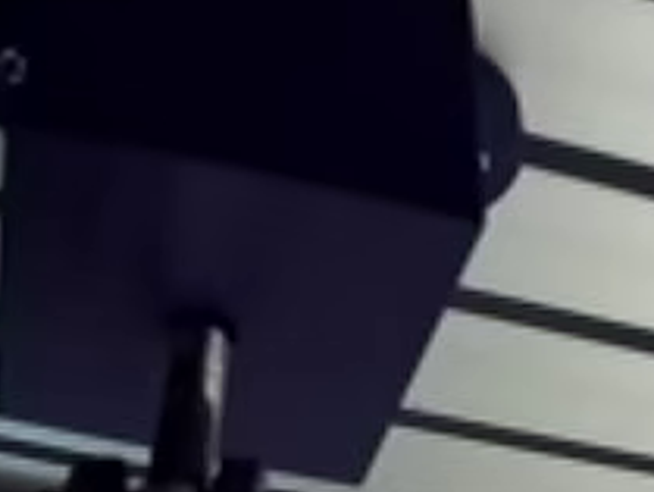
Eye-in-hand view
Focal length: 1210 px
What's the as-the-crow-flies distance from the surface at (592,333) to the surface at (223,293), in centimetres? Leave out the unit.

13.8

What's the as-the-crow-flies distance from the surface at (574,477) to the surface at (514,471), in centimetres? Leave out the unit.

1.8

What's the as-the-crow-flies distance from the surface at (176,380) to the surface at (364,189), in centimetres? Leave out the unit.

4.2

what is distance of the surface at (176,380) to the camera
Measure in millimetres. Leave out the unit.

189

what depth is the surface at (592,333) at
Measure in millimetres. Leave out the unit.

305

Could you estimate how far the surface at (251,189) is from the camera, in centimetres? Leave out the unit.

18.2

